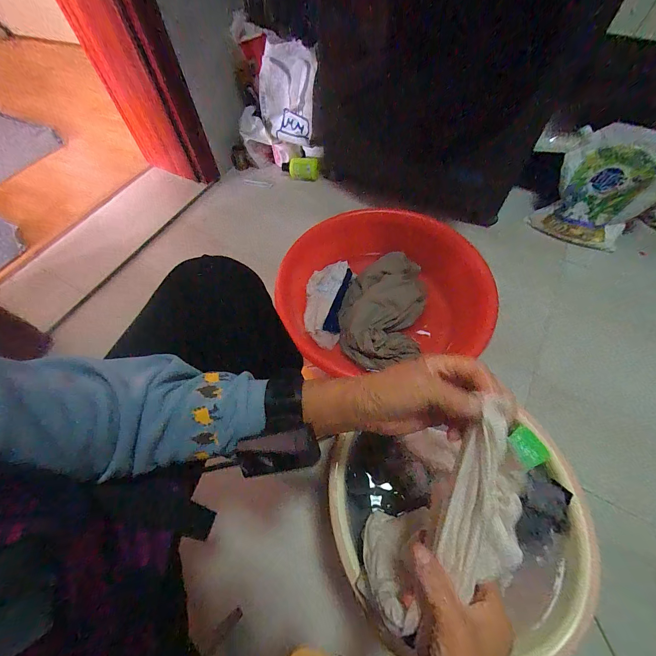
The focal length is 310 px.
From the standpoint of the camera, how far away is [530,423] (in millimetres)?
482

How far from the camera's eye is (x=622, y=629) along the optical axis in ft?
1.952

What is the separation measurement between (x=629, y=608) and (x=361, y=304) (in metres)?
0.754

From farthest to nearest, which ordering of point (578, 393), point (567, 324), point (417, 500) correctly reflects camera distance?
point (567, 324), point (578, 393), point (417, 500)

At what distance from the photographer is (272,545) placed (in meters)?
0.645

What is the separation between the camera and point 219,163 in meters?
1.185

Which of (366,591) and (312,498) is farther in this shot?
(312,498)

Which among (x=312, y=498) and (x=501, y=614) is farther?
(x=312, y=498)

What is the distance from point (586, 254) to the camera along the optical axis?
0.937 metres

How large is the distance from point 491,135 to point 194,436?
105.7cm

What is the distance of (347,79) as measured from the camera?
2.827 ft

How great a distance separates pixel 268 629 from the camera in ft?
1.859

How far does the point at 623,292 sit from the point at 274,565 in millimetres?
1108

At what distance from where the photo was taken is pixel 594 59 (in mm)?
706

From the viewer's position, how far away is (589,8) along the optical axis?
629 millimetres

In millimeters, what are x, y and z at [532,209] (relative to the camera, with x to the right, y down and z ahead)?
(621, -366, 965)

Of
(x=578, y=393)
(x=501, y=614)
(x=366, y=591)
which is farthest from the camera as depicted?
(x=578, y=393)

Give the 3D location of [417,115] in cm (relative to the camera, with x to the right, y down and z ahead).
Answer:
(26.3, -63.1, 91.1)

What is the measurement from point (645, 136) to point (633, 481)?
2.620 feet

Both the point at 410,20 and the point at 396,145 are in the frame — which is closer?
the point at 410,20

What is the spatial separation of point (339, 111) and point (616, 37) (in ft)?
2.159

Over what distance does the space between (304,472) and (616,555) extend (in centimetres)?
61.5

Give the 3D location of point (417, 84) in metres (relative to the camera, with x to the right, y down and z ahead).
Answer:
(0.234, -0.647, 0.812)
